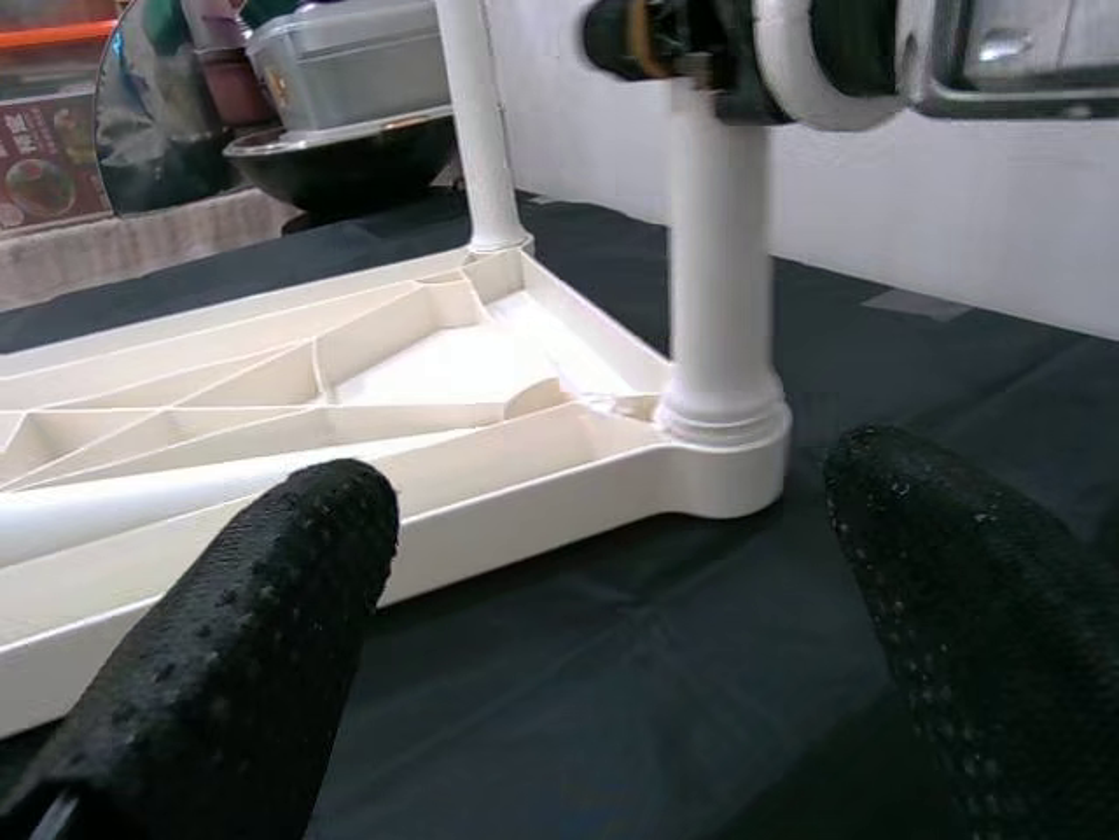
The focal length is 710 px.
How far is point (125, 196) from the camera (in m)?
1.059
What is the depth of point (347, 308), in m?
0.485
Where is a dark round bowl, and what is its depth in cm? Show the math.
Pixel: (378, 179)
Endpoints: (245, 177), (446, 163)
Size in the image = √((446 - 245)² + (177 - 163)²) = 201 px
True size ≈ 27.0 cm
Distance = focal length · true size / size in the image = 710 · 27.0 / 201 = 95.4 cm
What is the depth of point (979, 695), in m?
0.068
